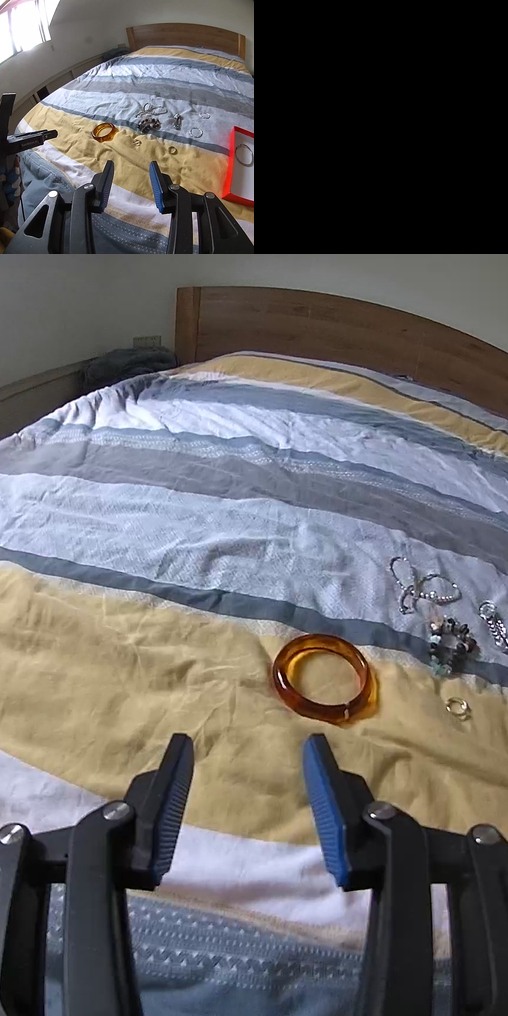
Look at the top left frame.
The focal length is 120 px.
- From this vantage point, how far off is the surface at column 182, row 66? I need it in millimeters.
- Roughly 813 mm
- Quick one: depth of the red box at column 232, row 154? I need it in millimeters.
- Roughly 193 mm
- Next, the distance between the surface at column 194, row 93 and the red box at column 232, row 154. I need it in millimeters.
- Roughly 346 mm
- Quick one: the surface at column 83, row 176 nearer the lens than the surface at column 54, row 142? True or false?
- True
